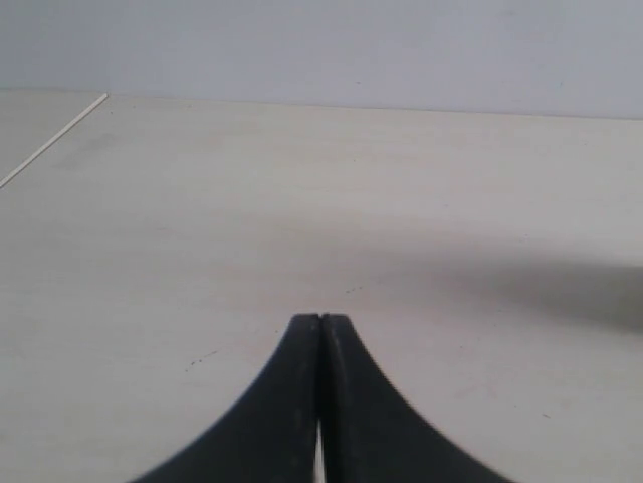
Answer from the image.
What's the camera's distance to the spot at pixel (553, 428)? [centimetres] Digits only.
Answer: 28.8
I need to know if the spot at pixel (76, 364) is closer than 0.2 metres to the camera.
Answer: No
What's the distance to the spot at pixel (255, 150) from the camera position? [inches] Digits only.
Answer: 22.2
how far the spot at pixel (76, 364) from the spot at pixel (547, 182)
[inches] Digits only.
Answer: 17.7
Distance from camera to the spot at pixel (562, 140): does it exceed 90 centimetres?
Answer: No
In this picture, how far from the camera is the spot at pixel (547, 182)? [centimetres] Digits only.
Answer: 50.6
